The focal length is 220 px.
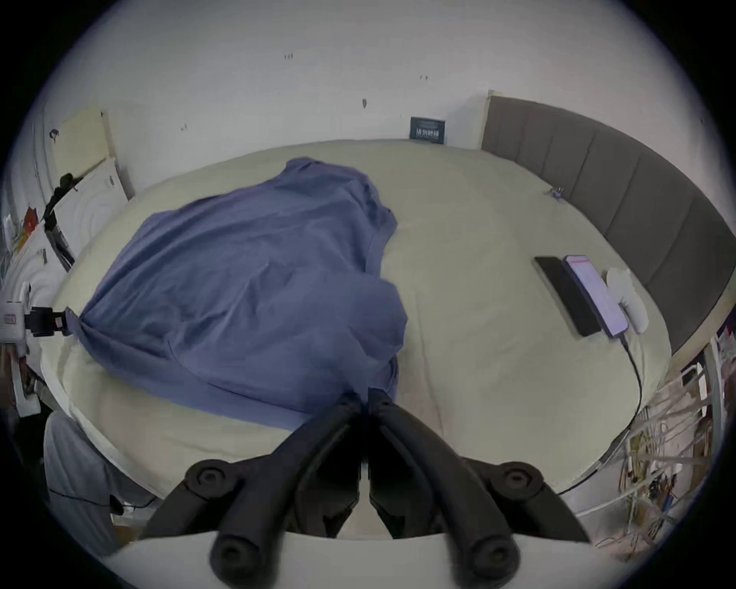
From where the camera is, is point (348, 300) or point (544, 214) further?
point (544, 214)

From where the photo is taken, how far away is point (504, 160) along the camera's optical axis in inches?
24.09

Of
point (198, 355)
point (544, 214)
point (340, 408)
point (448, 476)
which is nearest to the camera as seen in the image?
point (448, 476)

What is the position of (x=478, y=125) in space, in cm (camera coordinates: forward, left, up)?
(79.9, -56.6, 87.3)

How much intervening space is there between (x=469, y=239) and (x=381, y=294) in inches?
6.86

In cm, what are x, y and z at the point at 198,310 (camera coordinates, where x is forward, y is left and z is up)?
(19.9, 19.2, -1.8)

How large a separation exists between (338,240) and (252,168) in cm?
57.5

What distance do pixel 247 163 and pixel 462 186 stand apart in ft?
2.481

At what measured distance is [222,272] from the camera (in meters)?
0.234

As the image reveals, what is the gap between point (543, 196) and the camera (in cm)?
40.6

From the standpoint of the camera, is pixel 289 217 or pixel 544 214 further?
pixel 544 214

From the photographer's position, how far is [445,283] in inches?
9.37

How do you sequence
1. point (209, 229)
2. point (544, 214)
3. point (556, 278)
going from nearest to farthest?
point (556, 278)
point (209, 229)
point (544, 214)

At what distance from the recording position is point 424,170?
0.481m

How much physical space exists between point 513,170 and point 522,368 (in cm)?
67.8

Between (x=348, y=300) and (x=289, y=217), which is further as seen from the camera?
(x=289, y=217)

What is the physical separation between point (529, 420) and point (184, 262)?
1.491 ft

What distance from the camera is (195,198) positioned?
0.445m

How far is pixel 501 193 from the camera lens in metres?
0.402

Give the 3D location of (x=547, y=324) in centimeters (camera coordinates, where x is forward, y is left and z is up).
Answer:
(20.0, -21.3, -3.5)

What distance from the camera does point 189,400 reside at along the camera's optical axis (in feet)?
0.467

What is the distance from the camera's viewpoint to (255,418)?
0.473ft

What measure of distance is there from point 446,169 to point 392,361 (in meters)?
0.536
